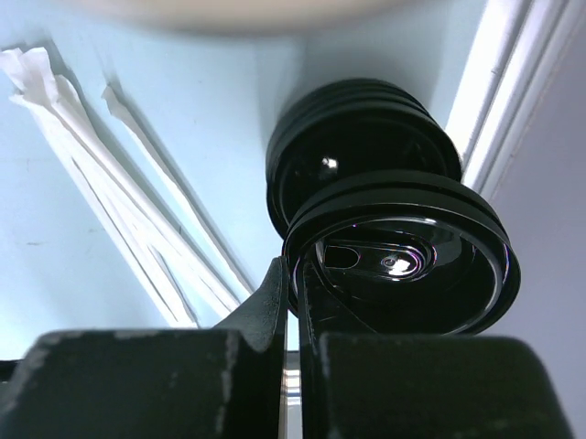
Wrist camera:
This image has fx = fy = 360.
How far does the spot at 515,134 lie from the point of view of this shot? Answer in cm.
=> 22.9 cm
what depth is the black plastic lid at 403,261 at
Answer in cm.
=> 14.6 cm
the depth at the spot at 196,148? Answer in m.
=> 0.202 m
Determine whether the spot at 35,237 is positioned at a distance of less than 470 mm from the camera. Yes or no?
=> yes
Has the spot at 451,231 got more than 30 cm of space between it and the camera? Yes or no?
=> no
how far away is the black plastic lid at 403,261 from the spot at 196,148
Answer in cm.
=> 12.8 cm
